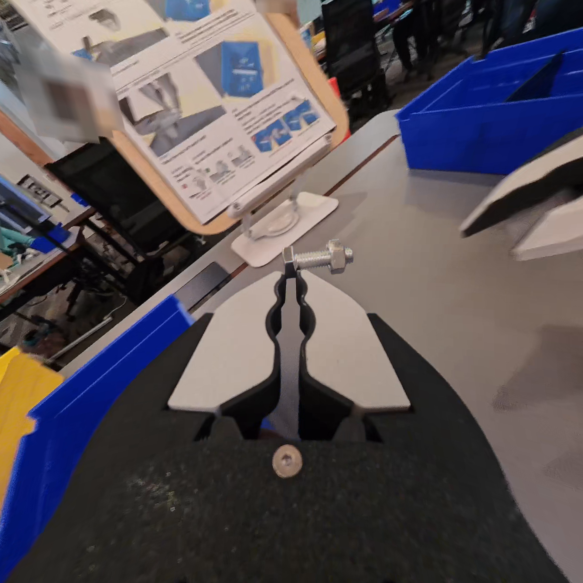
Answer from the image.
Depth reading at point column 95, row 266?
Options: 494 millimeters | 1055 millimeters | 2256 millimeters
2256 millimeters
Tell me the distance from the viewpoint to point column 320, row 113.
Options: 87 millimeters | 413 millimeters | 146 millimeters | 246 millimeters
413 millimeters
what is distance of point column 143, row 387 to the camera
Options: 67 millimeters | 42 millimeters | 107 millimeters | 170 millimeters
67 millimeters
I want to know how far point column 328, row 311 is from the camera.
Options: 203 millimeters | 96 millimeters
96 millimeters
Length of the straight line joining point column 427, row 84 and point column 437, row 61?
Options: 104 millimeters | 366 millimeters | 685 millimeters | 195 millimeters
685 millimeters
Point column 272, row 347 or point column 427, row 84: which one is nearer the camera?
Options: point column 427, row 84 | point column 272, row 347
point column 272, row 347
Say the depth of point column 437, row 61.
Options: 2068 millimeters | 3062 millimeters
3062 millimeters
